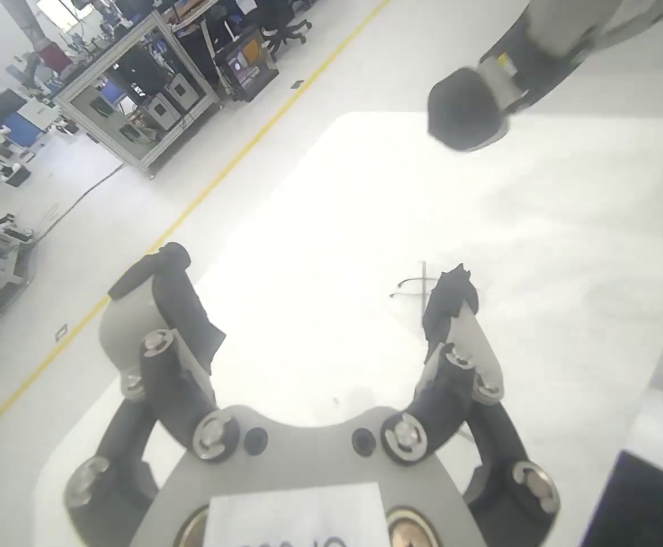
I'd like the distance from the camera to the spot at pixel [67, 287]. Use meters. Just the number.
2.22

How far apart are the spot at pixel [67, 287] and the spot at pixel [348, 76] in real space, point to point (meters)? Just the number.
3.19

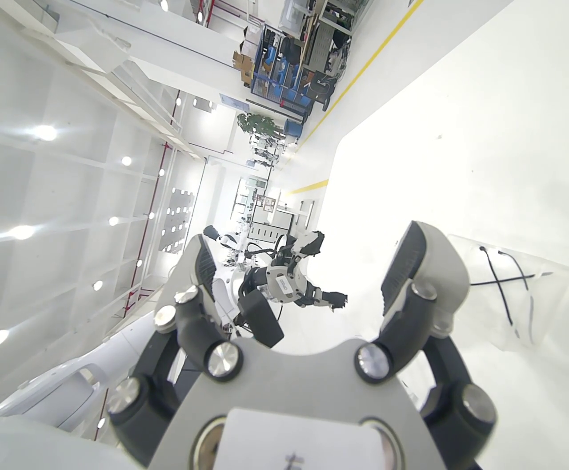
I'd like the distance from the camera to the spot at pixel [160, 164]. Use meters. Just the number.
6.56

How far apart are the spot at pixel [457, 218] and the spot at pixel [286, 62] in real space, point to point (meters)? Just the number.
5.11

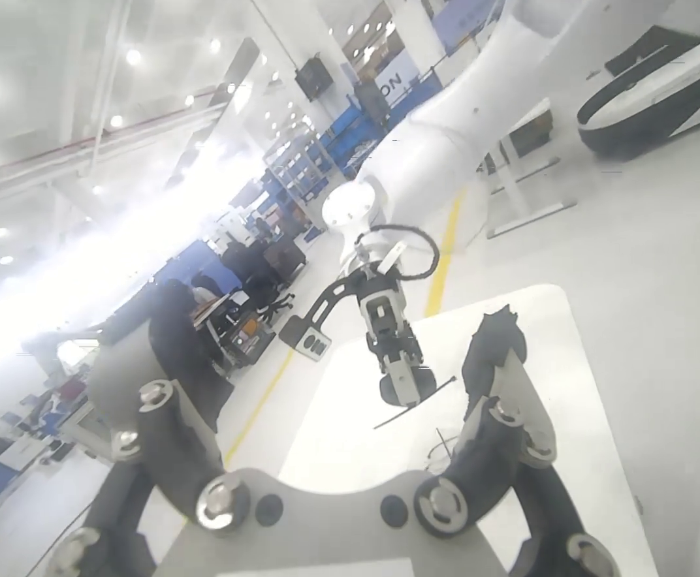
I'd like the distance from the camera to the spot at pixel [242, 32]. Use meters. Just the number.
5.36

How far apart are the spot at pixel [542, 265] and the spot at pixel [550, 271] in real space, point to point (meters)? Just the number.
0.08

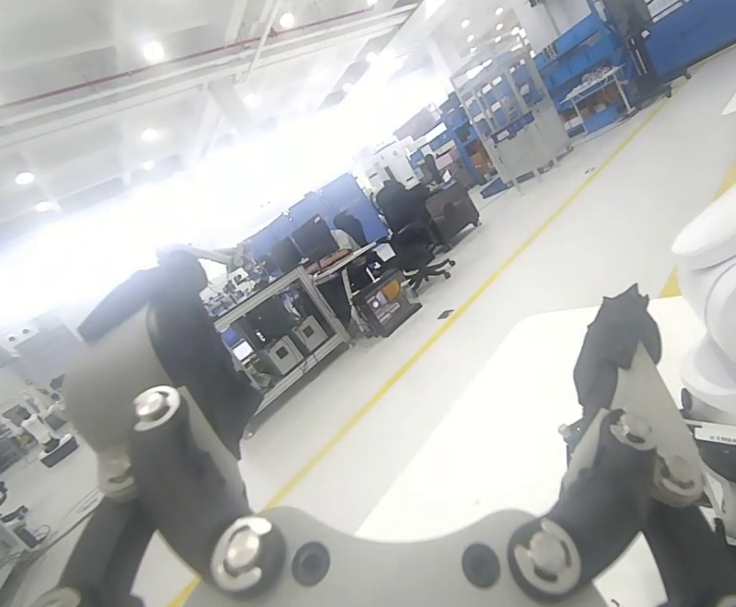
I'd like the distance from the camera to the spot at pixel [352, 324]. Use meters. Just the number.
3.84

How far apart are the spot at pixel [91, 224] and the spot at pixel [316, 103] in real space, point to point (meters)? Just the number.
4.16

